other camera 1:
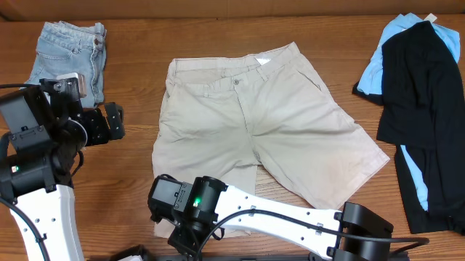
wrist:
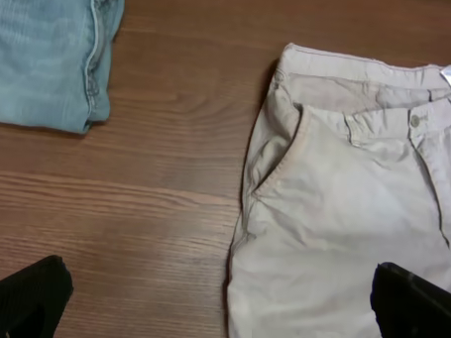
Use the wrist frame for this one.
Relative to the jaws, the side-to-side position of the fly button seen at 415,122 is 10 inches right.
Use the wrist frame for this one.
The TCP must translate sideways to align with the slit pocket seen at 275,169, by 2 inches right.
